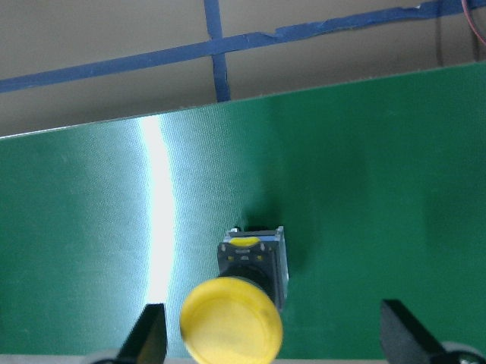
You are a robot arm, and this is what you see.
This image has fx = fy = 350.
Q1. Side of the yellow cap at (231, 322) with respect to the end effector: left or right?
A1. left

